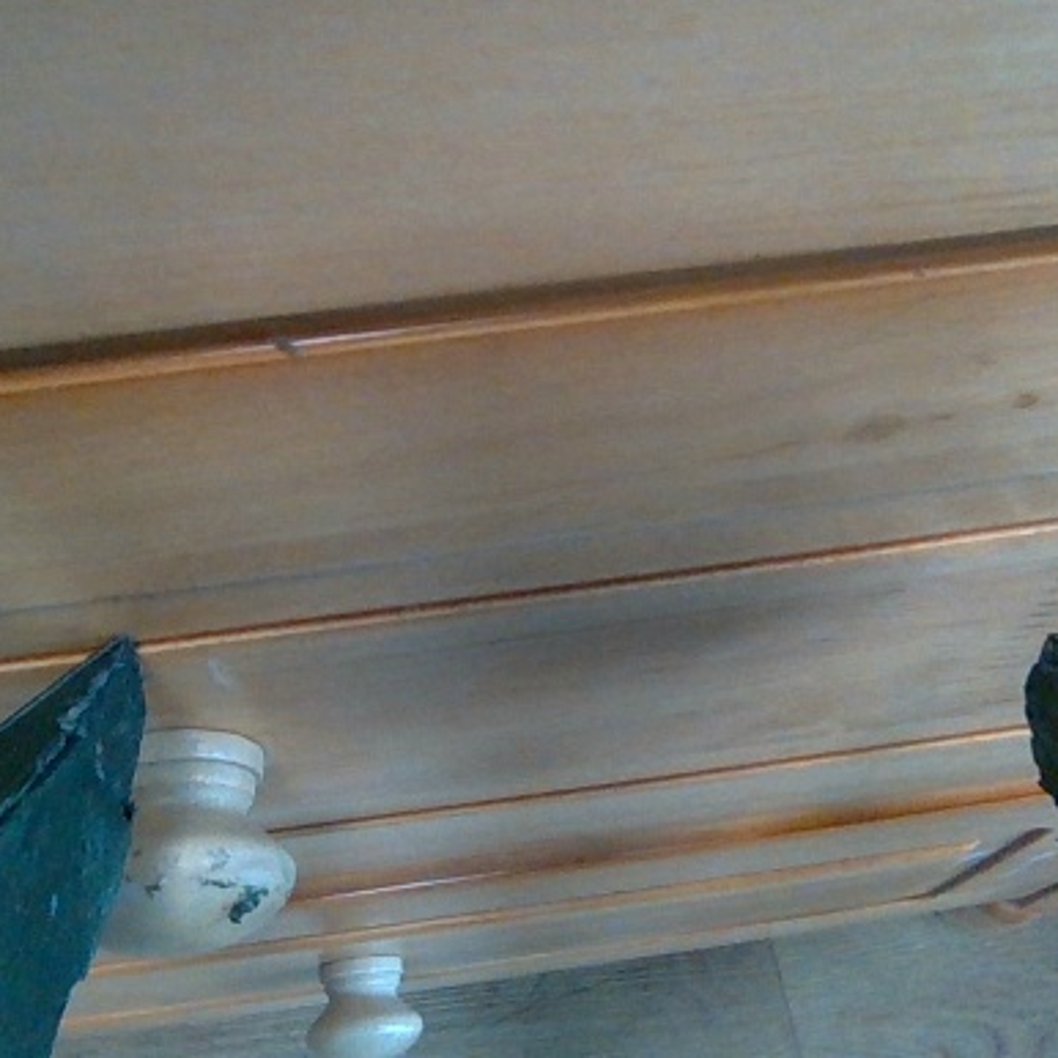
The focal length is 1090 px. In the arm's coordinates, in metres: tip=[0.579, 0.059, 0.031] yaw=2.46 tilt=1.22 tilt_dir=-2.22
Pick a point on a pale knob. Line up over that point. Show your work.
Pale knob: pixel (185, 842)
Going straight down, the gripper lands at: (559, 657)
Gap right in the picture ≈ -0.038 m
Gap up in the picture ≈ -0.012 m
Picture right, in the arm's axes = (cos(yaw), sin(yaw)) = (cos(2.46), sin(2.46)) = (-0.777, 0.630)
Picture up, in the arm's axes = (-sin(yaw), cos(yaw)) = (-0.630, -0.777)
Move = gap right × picture right + gap up × picture up = -0.038 × (-0.777, 0.630) + (-0.012) × (-0.630, -0.777) = (0.037, -0.015) m
Target = tip + move = (0.579, 0.059) + (0.037, -0.015) = (0.616, 0.044) m
Distance to move = √(0.037² + (-0.015)²) = 0.040 m
Lined up before moving (within 0.02 m)? 0.040 ≥ 0.02, so no
